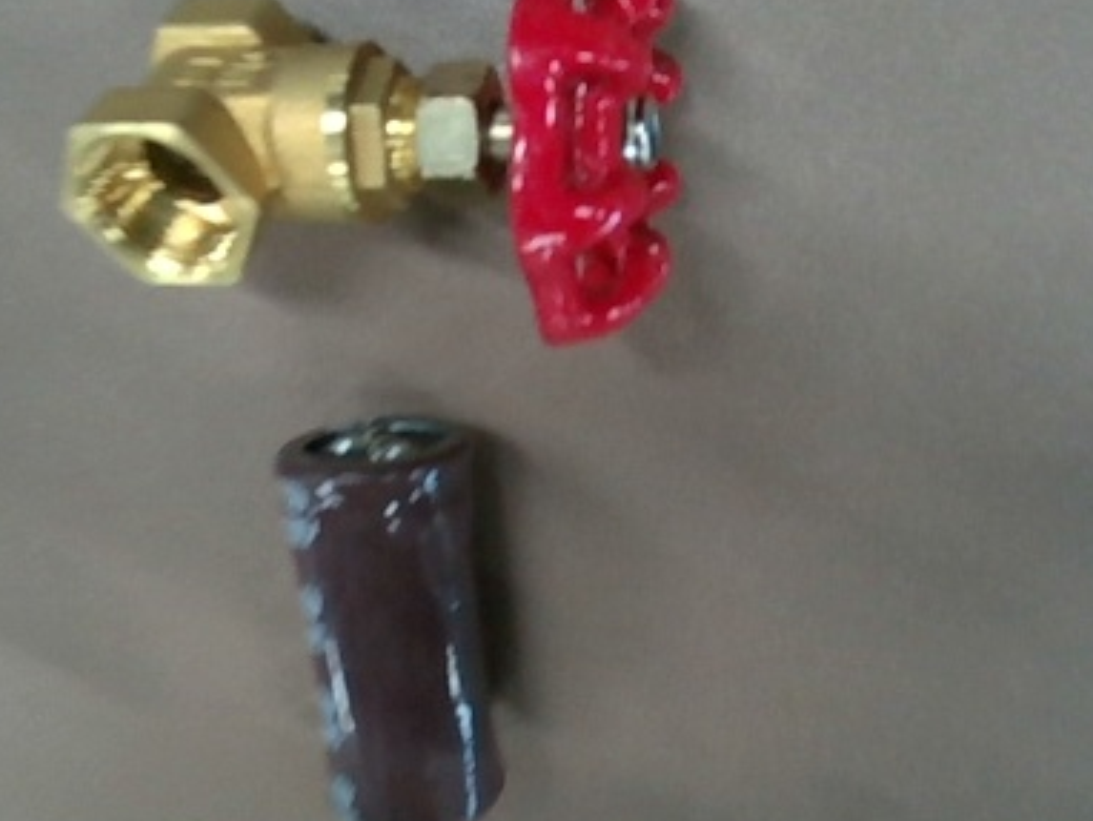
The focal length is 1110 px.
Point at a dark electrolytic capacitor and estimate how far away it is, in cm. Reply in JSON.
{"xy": [379, 487], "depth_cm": 15.7}
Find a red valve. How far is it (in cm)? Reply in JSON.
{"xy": [590, 72], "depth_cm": 11.7}
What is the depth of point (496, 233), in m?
0.17
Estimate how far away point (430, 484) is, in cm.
15.9
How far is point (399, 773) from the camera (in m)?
0.17
